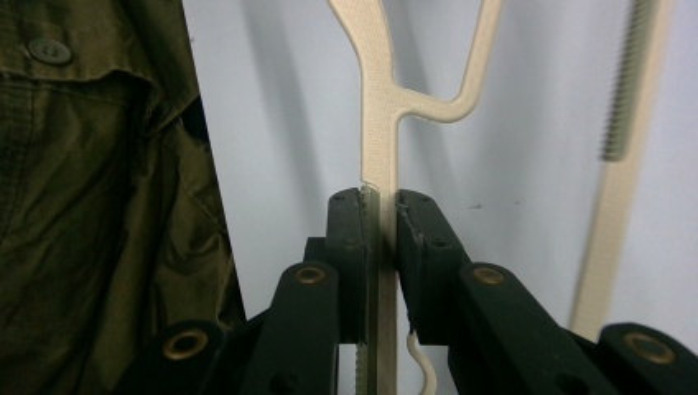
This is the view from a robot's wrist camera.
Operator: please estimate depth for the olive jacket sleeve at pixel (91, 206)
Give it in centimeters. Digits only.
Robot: 19
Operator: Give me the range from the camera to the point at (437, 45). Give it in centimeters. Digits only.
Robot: 18
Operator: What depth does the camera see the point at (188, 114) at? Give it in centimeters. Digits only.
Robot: 24
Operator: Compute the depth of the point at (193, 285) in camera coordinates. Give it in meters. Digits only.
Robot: 0.24
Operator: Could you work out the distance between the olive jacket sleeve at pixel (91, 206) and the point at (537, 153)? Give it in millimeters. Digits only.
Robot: 229
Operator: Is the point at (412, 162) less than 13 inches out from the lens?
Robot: Yes
